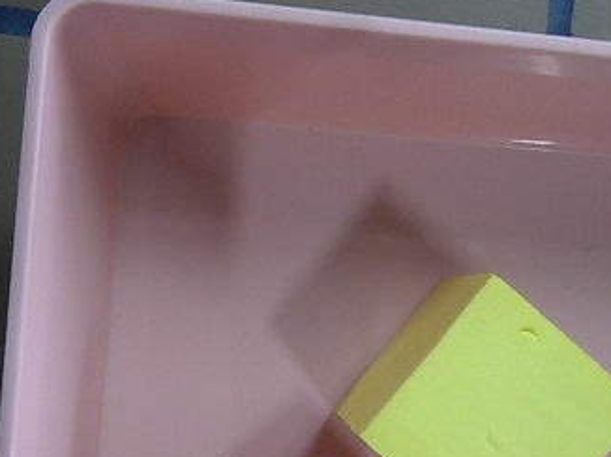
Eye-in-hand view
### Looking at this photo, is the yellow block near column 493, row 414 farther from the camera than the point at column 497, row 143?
No.

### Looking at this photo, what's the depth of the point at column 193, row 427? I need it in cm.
Roughly 30.6 cm from the viewpoint.

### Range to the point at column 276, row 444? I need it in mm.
Looks like 309 mm.

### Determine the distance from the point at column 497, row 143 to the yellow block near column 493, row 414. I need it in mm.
Roughly 111 mm.

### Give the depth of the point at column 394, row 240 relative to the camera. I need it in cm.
It's about 31.8 cm away.

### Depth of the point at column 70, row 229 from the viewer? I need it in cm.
That's 24.5 cm.

